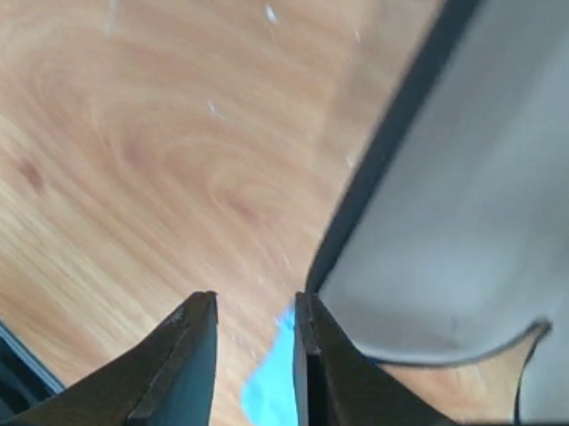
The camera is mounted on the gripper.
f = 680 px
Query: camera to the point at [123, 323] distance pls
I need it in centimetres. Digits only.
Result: 29.9
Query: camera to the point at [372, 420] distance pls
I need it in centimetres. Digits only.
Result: 7.7
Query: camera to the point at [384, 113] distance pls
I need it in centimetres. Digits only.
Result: 18.0
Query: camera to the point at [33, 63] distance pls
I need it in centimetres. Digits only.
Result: 27.5
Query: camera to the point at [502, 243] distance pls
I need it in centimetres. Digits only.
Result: 17.1
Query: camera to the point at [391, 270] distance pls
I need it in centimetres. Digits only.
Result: 19.6
